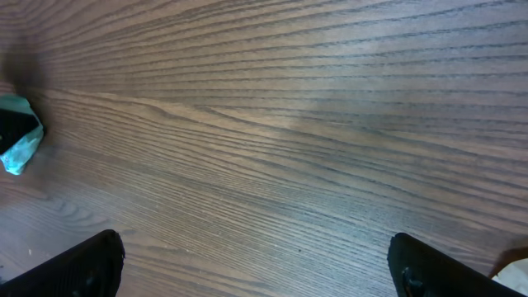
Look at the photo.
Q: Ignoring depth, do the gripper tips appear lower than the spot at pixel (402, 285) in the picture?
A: no
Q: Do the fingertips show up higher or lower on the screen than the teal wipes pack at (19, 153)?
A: lower
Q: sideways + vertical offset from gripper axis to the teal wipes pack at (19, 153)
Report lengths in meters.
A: left: 0.332, down: 0.087
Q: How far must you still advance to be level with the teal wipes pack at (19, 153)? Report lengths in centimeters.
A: 25.1
